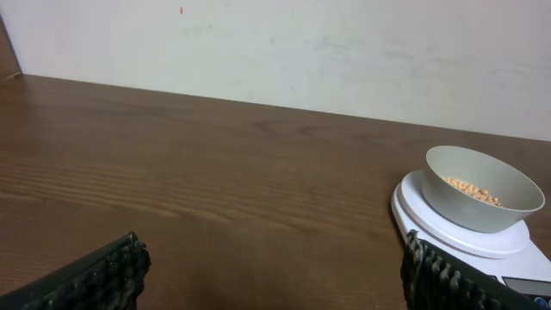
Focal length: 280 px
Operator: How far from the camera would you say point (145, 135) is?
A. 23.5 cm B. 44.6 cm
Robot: B
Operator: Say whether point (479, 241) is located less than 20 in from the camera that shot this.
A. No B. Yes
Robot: B
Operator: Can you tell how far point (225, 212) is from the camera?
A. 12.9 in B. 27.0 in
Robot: A
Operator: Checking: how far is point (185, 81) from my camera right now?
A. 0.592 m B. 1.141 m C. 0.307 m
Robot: A
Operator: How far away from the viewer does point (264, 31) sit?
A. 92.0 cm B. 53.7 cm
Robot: B
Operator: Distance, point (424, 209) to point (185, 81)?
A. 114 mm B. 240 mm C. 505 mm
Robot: C
